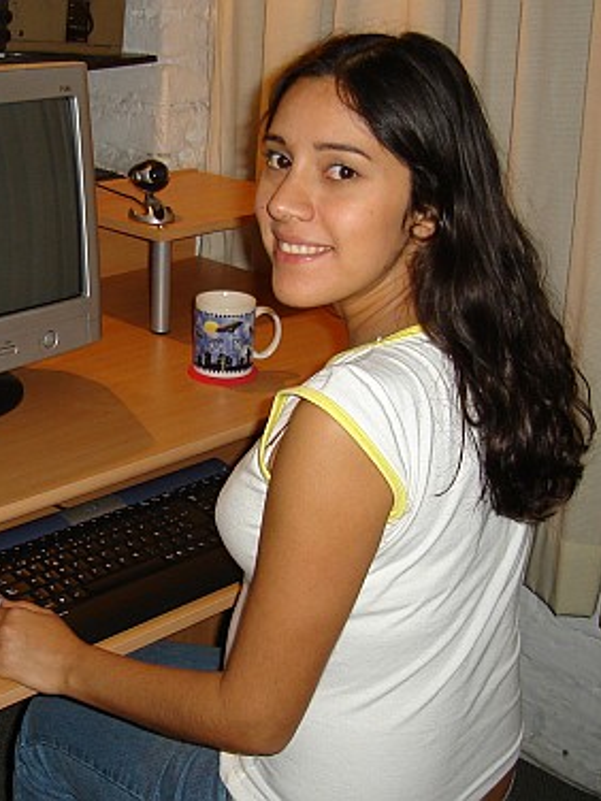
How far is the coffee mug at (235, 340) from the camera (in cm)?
180.6
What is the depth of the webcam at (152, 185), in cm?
206.0
